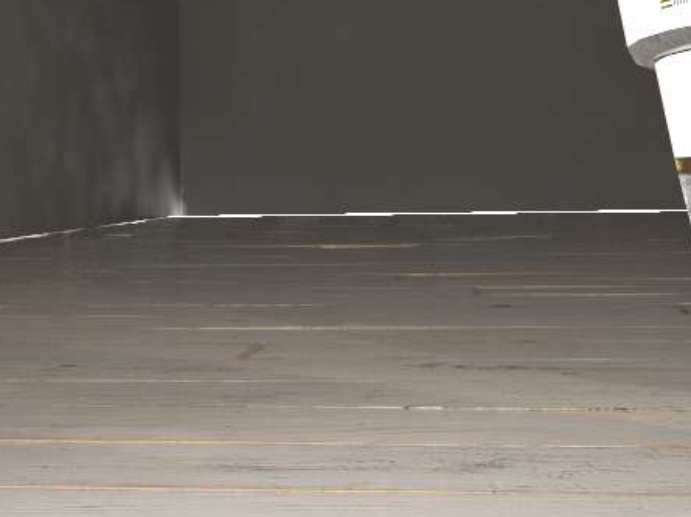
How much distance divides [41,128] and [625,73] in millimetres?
3106

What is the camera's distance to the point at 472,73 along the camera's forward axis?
685 centimetres

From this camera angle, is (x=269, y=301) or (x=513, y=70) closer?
(x=269, y=301)

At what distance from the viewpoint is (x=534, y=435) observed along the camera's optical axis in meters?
1.11

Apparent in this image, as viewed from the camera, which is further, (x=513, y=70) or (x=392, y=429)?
(x=513, y=70)

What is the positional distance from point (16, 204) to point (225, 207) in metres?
2.37

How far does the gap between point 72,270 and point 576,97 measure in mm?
4205

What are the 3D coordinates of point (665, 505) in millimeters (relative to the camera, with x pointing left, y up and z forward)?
(-196, -149, 872)

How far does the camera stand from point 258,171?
7015mm

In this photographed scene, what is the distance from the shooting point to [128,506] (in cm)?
89

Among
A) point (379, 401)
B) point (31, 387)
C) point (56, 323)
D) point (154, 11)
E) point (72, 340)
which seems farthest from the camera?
point (154, 11)

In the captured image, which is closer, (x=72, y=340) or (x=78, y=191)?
(x=72, y=340)

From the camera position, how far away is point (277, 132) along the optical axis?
6.99 meters

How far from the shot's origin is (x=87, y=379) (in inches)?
56.6

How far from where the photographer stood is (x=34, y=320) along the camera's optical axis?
203cm

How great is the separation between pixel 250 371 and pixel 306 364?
77 mm

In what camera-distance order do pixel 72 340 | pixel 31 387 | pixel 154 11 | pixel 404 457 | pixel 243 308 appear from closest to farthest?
pixel 404 457
pixel 31 387
pixel 72 340
pixel 243 308
pixel 154 11

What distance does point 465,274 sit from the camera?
2.80 m

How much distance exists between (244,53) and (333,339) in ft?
17.6

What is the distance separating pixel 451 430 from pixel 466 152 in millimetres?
5815

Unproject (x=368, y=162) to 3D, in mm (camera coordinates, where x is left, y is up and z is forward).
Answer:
(-118, 486, 6943)

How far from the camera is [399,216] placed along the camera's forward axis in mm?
6387

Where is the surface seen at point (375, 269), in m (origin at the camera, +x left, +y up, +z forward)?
(-0.06, -0.02, 2.97)
